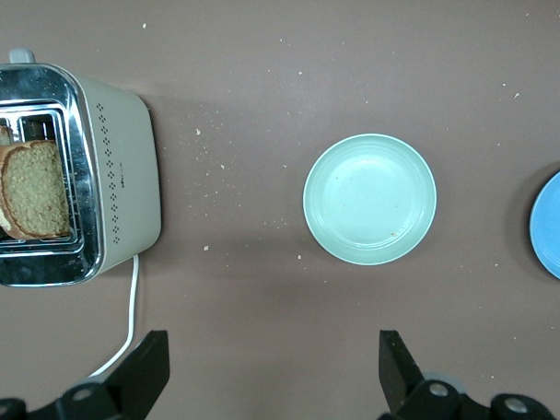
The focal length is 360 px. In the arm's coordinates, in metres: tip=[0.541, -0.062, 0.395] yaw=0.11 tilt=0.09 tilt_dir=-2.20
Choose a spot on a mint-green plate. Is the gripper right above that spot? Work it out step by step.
Mint-green plate: at (369, 194)
Going straight down, the gripper lands at: (306, 205)
Gap right in the image ≈ 0.097 m
Gap up in the image ≈ 0.013 m
Image right, in the arm's axes = (cos(yaw), sin(yaw)) = (cos(0.11), sin(0.11)) = (0.994, 0.110)
Image up, in the arm's axes = (-sin(yaw), cos(yaw)) = (-0.110, 0.994)
Move = gap right * image right + gap up * image up = 0.097 * (0.994, 0.110) + 0.013 * (-0.110, 0.994) = (0.095, 0.024) m
Goal = tip + move = (0.541, -0.062) + (0.095, 0.024) = (0.636, -0.038) m
Length of the move = sqrt(0.095^2 + 0.024^2) = 0.098 m
Lined up (within 0.02 m)? 0.098 >= 0.02, so no
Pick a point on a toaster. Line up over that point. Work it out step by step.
Toaster: at (97, 122)
Going straight down, the gripper lands at: (306, 205)
Gap right in the image ≈ -0.230 m
Gap up in the image ≈ 0.120 m
Image right, in the arm's axes = (cos(yaw), sin(yaw)) = (cos(0.11), sin(0.11)) = (0.994, 0.110)
Image up, in the arm's axes = (-sin(yaw), cos(yaw)) = (-0.110, 0.994)
Move = gap right * image right + gap up * image up = -0.230 * (0.994, 0.110) + 0.120 * (-0.110, 0.994) = (-0.242, 0.094) m
Goal = tip + move = (0.541, -0.062) + (-0.242, 0.094) = (0.299, 0.032) m
Length of the move = sqrt((-0.242)^2 + 0.094^2) = 0.260 m
Lined up already (within 0.02 m)? 0.260 >= 0.02, so no
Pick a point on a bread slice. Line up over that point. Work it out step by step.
Bread slice: at (33, 203)
Going straight down, the gripper lands at: (306, 205)
Gap right in the image ≈ -0.282 m
Gap up in the image ≈ 0.035 m
Image right, in the arm's axes = (cos(yaw), sin(yaw)) = (cos(0.11), sin(0.11)) = (0.994, 0.110)
Image up, in the arm's axes = (-sin(yaw), cos(yaw)) = (-0.110, 0.994)
Move = gap right * image right + gap up * image up = -0.282 * (0.994, 0.110) + 0.035 * (-0.110, 0.994) = (-0.284, 0.004) m
Goal = tip + move = (0.541, -0.062) + (-0.284, 0.004) = (0.257, -0.058) m
Length of the move = sqrt((-0.284)^2 + 0.004^2) = 0.284 m
Lined up already (within 0.02 m)? 0.284 >= 0.02, so no
